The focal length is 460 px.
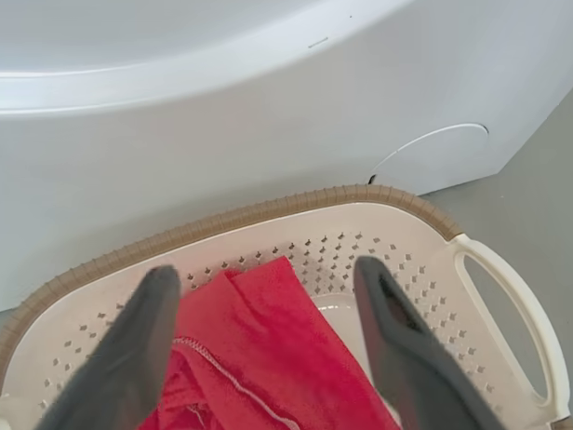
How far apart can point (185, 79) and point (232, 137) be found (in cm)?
4.8

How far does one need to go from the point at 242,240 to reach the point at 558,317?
287mm

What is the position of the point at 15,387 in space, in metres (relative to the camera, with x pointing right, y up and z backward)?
(-0.142, -0.090, -0.236)

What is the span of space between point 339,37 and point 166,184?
5.08 inches

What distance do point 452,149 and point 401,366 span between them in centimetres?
31.8

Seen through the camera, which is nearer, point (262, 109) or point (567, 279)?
point (262, 109)

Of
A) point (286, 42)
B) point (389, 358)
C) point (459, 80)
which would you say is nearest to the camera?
point (389, 358)

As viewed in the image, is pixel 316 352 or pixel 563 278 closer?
pixel 316 352

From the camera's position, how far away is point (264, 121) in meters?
0.24

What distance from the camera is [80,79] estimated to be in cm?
19.4

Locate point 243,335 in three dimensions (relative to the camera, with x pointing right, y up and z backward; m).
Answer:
(-0.026, -0.071, -0.272)

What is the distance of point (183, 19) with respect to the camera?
7.50 inches

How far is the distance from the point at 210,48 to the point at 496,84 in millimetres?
194

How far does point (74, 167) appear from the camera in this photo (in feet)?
0.74

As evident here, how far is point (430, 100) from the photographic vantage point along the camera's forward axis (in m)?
0.28

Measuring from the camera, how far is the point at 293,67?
0.21 m

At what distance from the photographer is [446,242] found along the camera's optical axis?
276 mm

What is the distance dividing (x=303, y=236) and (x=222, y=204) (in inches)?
2.35

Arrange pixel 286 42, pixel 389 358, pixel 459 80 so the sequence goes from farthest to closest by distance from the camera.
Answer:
pixel 459 80 > pixel 286 42 > pixel 389 358

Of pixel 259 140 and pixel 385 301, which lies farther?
pixel 259 140

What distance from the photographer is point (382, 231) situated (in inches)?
11.98

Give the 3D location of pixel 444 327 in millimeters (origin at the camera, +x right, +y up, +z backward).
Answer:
(100, -72, -296)

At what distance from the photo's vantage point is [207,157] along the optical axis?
0.26 m
